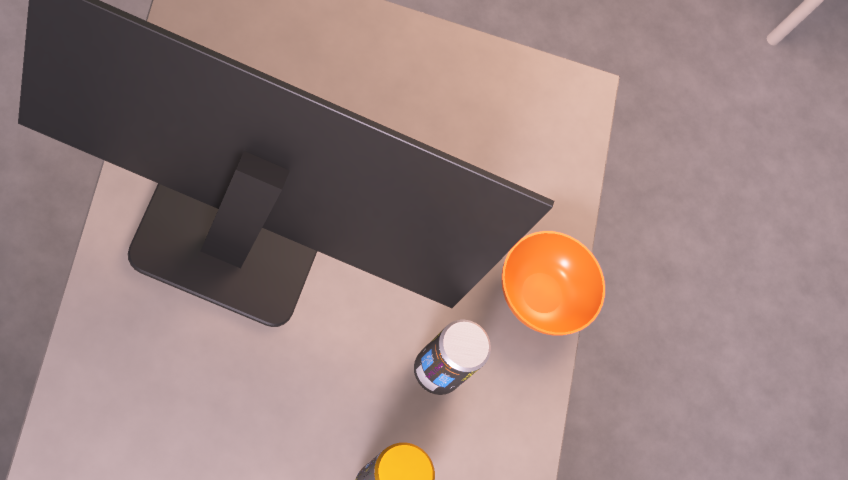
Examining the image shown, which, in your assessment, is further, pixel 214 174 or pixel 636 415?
pixel 636 415

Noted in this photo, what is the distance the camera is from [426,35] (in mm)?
2114

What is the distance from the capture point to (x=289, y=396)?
188.1 centimetres

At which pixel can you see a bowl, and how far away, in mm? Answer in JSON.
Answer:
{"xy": [553, 283], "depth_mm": 2033}

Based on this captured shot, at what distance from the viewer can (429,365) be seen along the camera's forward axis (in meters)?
1.875

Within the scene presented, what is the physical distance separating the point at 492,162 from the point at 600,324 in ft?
3.138

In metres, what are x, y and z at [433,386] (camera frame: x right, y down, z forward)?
(0.012, 0.184, 1.906)

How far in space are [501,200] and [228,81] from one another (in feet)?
1.010

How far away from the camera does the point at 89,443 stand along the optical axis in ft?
5.881

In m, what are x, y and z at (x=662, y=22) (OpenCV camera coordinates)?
(0.511, -0.466, 3.246)

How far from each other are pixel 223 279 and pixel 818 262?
1647 millimetres

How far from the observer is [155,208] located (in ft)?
6.250

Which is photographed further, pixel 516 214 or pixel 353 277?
pixel 353 277

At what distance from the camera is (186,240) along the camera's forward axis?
1.902m

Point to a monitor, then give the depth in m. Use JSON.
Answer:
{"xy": [258, 169], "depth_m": 1.667}

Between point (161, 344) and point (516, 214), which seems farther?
point (161, 344)

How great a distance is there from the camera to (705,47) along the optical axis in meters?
3.255

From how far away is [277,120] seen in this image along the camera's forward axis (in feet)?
5.200

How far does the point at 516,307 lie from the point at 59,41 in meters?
0.716
